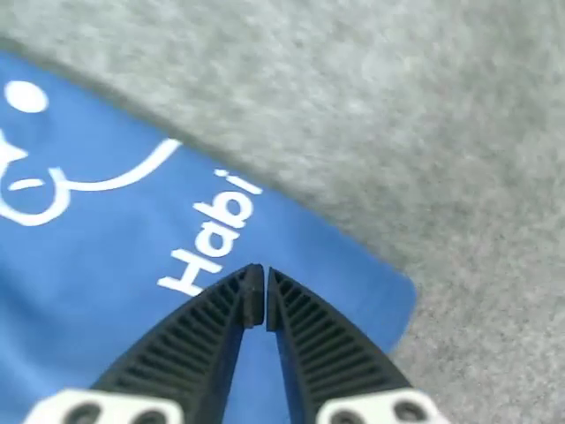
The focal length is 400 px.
Question: What's the actual width across the white lettering? Measure in centimeters.
Answer: It's about 1.5 cm across.

Question: So how far is the blue shirt seen at (107, 266) from the white lettering seen at (207, 239)? Measure in centimeters.
Answer: Roughly 4.2 cm.

Question: Distance of the white lettering from the lens? Measure in centimeters.
Answer: The depth is 16.6 cm.

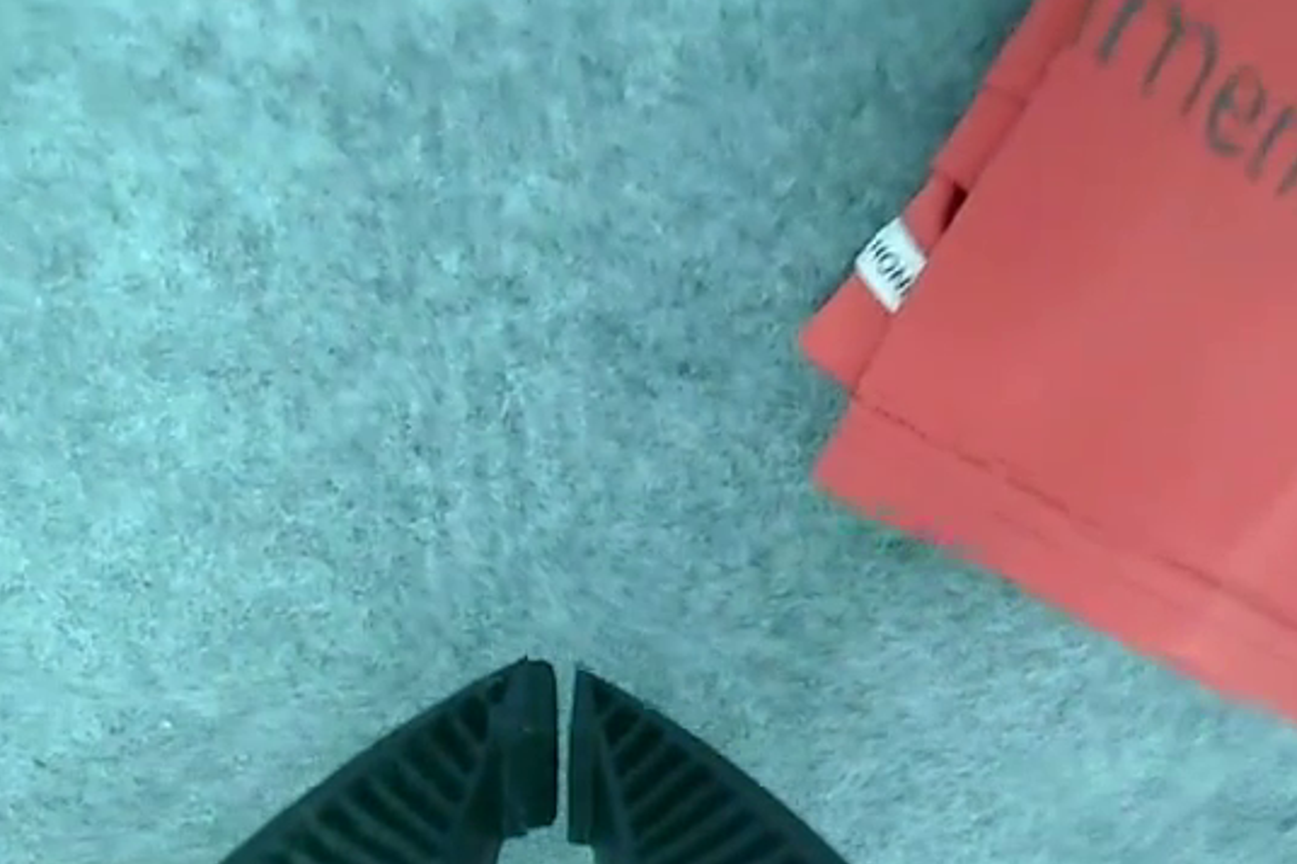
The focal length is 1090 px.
Question: What's the actual width across the small white label? Measure in centimeters.
Answer: It's about 1.1 cm across.

Question: So how far is the red shirt seen at (1186, 347) from the bare grey table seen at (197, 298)? Measure in centimeters.
Answer: Roughly 18.4 cm.

Question: Distance of the small white label from the lens? Measure in centimeters.
Answer: The depth is 19.6 cm.

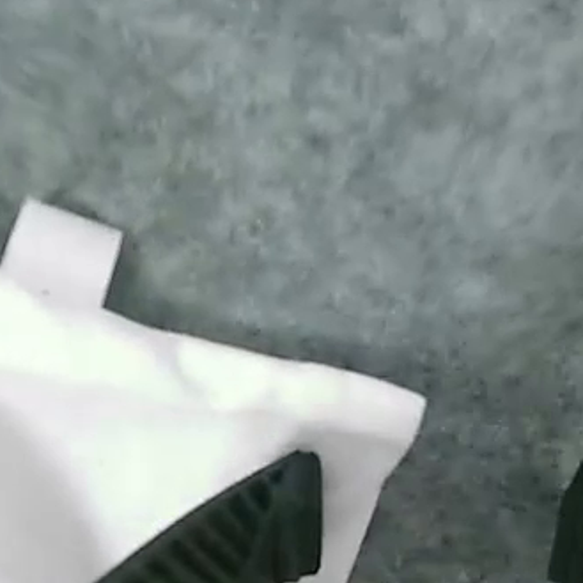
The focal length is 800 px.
Question: What's the actual width across the small white tag? Measure in centimeters.
Answer: It's about 1.5 cm across.

Question: So how far is the small white tag seen at (62, 256) from the white shirt seen at (52, 403)? Measure in centimeters.
Answer: Roughly 2.1 cm.

Question: Distance of the small white tag from the lens? Measure in centimeters.
Answer: The depth is 11.3 cm.

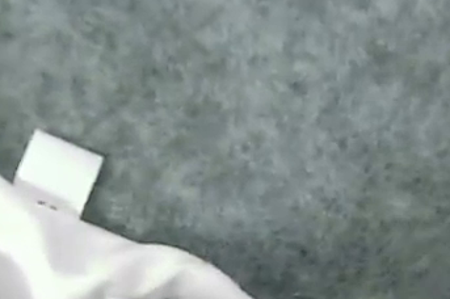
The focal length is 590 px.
Question: Distance of the small white tag from the lens? Measure in centimeters.
Answer: The depth is 11.3 cm.

